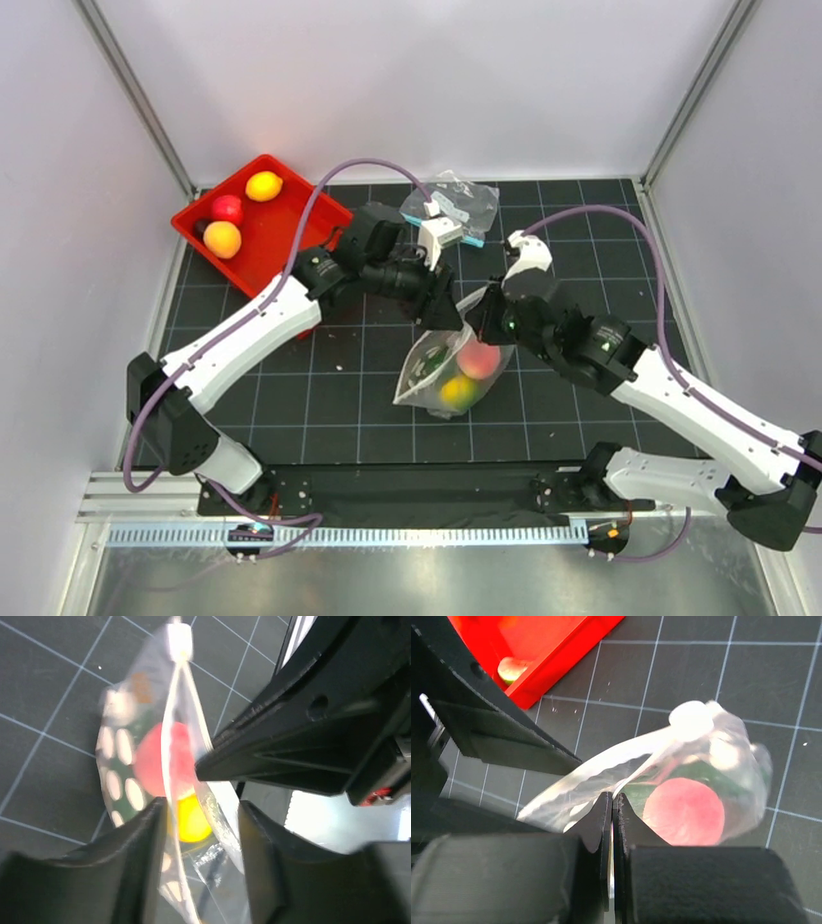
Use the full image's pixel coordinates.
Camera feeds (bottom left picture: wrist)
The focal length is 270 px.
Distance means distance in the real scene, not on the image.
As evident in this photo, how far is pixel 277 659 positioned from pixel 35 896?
56.5 centimetres

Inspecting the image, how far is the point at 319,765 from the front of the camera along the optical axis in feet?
0.420

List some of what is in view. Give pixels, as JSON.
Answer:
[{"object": "zipper", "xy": [166, 741]}]

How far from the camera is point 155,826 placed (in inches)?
4.54

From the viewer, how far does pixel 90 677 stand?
1.194 ft

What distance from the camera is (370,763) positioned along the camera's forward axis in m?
0.114

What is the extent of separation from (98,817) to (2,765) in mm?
125

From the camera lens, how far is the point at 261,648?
1.670 ft

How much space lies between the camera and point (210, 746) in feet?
0.481

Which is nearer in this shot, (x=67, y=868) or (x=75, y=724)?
(x=67, y=868)

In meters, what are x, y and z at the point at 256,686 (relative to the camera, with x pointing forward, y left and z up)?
(0.494, -0.096, 0.155)

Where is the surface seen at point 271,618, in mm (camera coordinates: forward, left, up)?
(528, -132, 303)

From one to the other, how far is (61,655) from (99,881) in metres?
0.381

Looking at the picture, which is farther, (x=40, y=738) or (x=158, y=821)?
(x=40, y=738)

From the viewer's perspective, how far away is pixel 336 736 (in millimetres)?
122

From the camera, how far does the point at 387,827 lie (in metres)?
0.629

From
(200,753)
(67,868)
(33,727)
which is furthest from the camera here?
(33,727)

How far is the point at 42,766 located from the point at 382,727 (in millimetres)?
354
